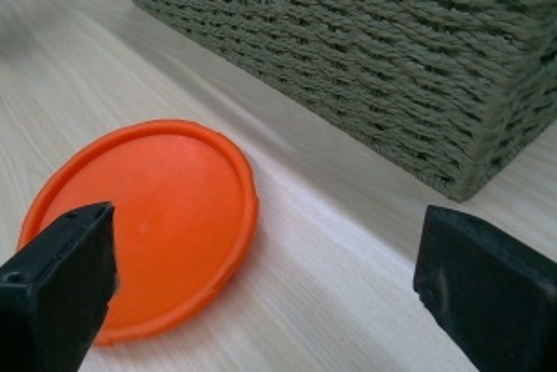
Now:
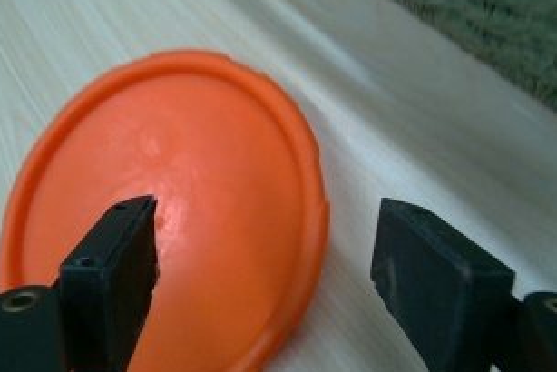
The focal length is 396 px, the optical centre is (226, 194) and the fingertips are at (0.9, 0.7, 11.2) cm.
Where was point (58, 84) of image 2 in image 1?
[68, 147]
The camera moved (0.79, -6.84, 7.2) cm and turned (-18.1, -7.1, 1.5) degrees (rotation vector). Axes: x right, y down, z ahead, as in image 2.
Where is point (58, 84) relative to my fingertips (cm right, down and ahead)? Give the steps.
In image 1: (68, 147)
Lens distortion: small
Corrected for the turn = (68, 147) rotated by (18.1, 7.1, -1.5) degrees = (109, 19)
Shift in y = 19 - 84 = -65 px
Pixels from centre = 19 - 194 = -175 px
Depth = (focal length × move down - pixels from centre × move ahead) / shift = (396 × (-6.84) - (-175) × 7.2) / (-65) = (-2708.64 - (-1260)) / (-65) = -1448.64 / (-65) = 22.3 cm
Right of the camera = (x - centre x) × depth / focal length = (58 - 226) × 22.3 / 396 = -9.5 cm
Down from the camera = (y - centre y) × depth / focal length = (84 - 194) × 22.3 / 396 = -6.2 cm
Offset = (right, down, depth) - fingertips = (-9.5, -6.2, 22.3) - (0.9, 0.7, 11.2) = (-10.4, -6.9, 11.1) cm
Between the fingers? no
